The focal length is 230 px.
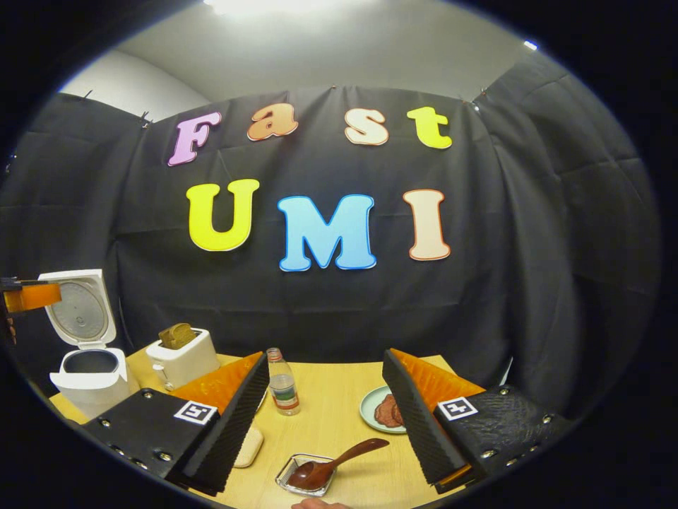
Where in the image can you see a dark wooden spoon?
(336, 461)

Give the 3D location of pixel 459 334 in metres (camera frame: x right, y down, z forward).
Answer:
(0.488, 0.354, 0.769)

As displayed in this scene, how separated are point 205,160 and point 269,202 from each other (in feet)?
1.313

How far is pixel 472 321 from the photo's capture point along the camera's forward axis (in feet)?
2.526

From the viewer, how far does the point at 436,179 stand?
818 millimetres

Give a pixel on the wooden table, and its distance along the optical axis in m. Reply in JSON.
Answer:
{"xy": [329, 403], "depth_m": 0.448}

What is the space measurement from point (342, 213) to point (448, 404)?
0.766 metres

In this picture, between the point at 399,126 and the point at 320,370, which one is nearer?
the point at 320,370

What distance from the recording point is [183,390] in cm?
7.2

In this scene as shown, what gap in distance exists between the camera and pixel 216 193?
778 millimetres

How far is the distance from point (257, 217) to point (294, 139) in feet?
1.306

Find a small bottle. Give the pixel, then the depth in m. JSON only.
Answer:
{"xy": [283, 382], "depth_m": 0.384}

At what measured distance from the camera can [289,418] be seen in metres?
0.384

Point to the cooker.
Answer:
(89, 377)

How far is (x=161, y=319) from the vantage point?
0.744m

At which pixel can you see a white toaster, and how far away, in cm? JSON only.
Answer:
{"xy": [181, 356], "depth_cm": 40.8}

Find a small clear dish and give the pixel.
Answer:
(293, 488)

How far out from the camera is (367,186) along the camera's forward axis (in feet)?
2.648

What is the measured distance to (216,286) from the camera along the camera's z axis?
768 mm

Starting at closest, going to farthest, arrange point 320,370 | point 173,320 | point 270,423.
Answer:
point 270,423 → point 320,370 → point 173,320

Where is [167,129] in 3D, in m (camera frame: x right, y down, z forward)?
(-0.874, -0.759, 0.749)

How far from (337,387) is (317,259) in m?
0.472
